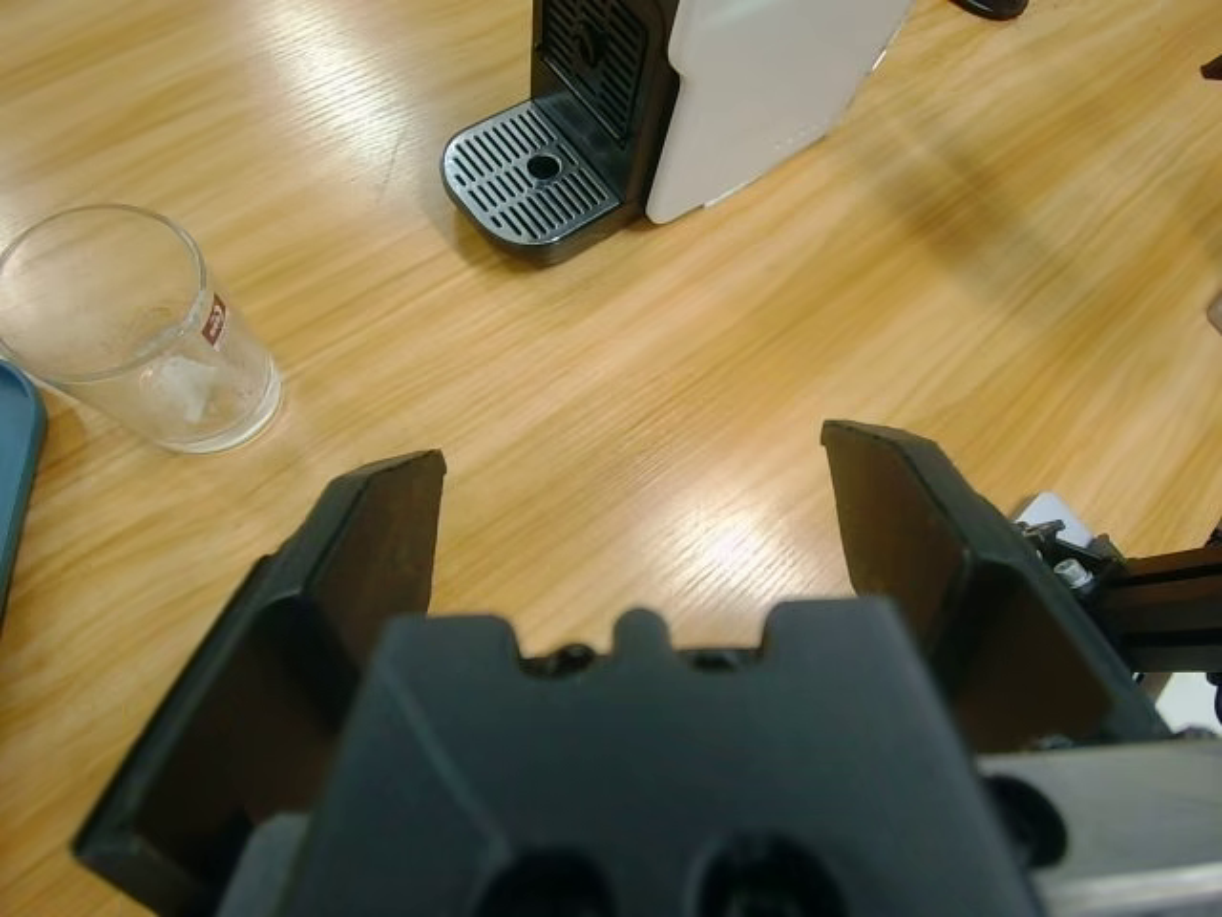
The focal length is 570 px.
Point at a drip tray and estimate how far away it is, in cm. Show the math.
Pixel: (520, 180)
Edge pixels: (472, 126), (568, 235)
Size in the image = √((568 − 472)² + (235 − 126)²) = 145 px
True size ≈ 8.2 cm
Distance = focal length × true size / size in the image = 570 × 8.2 / 145 = 32.2 cm
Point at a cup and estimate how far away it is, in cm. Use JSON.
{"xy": [117, 314], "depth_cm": 25.5}
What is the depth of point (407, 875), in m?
0.040
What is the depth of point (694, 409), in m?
0.321
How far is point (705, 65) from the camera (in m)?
0.247
